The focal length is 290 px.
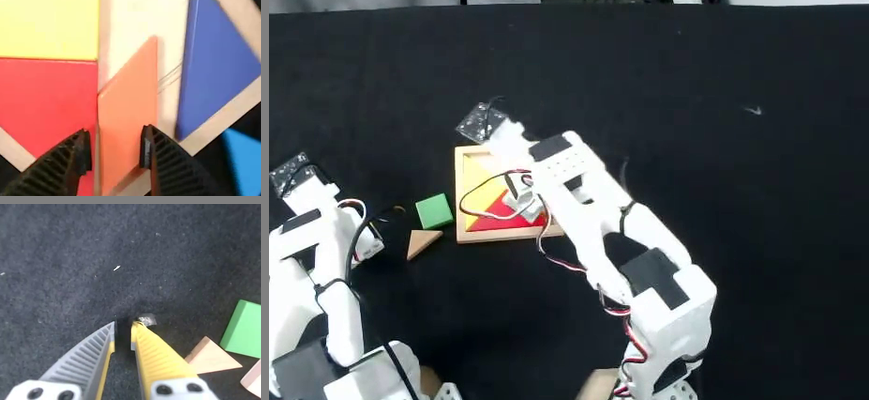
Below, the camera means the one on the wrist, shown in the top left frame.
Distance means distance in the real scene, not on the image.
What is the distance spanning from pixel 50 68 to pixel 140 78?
0.128ft

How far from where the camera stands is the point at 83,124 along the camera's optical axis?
13.1 centimetres

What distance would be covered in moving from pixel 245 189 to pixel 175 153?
5.8 centimetres

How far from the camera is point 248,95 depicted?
0.14 meters

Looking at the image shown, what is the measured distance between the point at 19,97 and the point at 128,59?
0.165ft

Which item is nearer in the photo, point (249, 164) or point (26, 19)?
point (26, 19)

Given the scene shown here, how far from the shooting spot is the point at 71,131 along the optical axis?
13.1 centimetres

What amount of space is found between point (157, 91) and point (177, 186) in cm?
4.8

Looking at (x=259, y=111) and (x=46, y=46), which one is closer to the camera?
(x=46, y=46)

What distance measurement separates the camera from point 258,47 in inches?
5.16

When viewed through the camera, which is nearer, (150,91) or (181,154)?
(181,154)

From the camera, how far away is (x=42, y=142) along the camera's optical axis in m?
0.13

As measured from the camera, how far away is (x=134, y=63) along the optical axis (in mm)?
126

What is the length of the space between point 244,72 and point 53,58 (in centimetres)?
8.4

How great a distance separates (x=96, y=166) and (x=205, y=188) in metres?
0.06

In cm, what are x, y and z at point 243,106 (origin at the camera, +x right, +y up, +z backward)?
(5.2, -0.4, -13.8)

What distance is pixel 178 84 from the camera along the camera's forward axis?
13.4 cm

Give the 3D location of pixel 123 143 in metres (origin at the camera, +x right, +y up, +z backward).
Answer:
(-0.003, -0.021, -0.136)

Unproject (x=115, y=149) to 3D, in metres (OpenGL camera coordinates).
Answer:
(-0.007, -0.024, -0.137)

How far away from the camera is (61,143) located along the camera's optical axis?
11.4 cm

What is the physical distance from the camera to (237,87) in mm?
134
